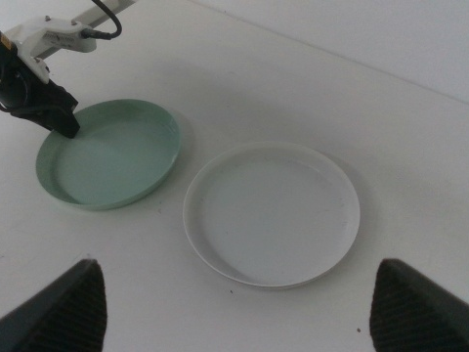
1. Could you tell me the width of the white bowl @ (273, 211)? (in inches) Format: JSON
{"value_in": 7.4}
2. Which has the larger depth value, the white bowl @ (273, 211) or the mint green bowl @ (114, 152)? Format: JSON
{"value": "mint green bowl"}
